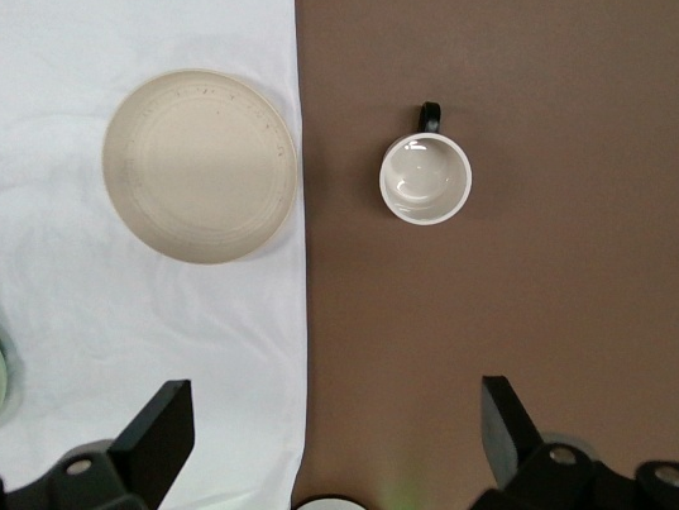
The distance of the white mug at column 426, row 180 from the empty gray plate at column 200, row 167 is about 27 centimeters.
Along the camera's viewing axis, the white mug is 59 centimeters out.
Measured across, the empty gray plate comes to 23 centimeters.
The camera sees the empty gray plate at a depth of 58 centimeters.
